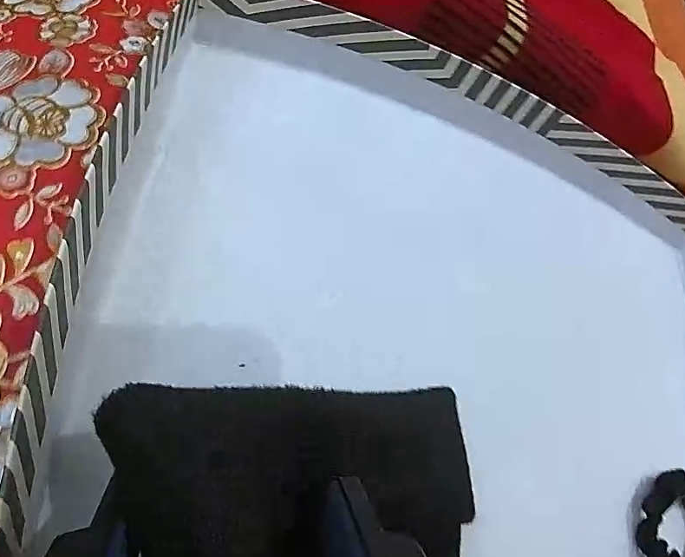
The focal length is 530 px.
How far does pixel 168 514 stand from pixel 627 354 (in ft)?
0.74

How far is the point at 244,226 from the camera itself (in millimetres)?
182

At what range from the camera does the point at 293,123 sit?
213 millimetres

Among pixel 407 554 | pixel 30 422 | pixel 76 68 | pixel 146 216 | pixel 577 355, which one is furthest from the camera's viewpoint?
pixel 577 355

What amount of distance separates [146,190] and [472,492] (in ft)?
0.48

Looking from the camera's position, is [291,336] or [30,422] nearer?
[30,422]

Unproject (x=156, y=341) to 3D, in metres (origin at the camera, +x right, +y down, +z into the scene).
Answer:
(-0.055, 0.018, 0.151)

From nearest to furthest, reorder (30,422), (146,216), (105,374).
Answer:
1. (30,422)
2. (105,374)
3. (146,216)

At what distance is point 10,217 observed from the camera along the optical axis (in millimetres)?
154

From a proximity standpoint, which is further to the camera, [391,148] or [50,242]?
[391,148]

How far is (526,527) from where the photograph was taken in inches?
6.75

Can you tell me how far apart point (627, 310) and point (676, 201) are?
0.09 meters

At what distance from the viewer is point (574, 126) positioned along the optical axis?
260mm

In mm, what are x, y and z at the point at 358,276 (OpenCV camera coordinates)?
(6, -1, 191)

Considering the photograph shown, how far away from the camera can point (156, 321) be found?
15.4 cm

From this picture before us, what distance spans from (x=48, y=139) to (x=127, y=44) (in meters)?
0.07

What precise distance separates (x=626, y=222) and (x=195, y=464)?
0.28 m

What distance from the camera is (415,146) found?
23.6cm

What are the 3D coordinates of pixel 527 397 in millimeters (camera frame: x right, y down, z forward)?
(74, 43, 197)

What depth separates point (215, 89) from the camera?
0.21 m

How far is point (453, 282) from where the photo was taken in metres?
0.21

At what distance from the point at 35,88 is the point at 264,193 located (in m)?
0.10

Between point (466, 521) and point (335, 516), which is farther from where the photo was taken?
point (466, 521)
